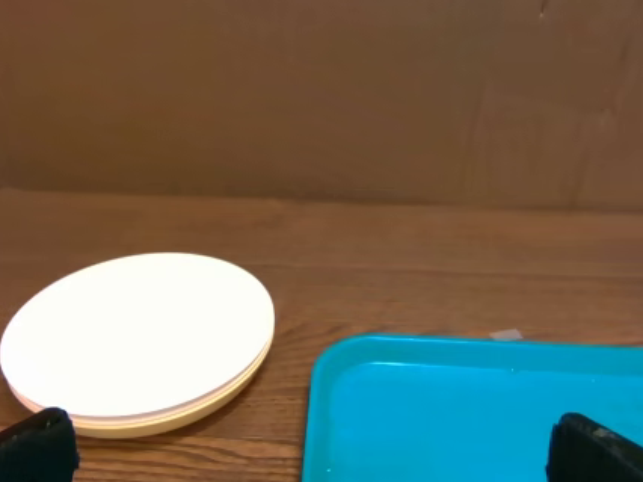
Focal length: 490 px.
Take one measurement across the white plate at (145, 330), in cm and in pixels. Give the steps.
Real span ≈ 18.4 cm
Opposite edges: (0, 360), (271, 311)
Span in pixels = sqrt((271 - 0)^2 + (360 - 311)^2) = 275 px
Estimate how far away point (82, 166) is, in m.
0.63
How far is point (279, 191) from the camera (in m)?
0.62
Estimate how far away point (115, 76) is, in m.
0.56
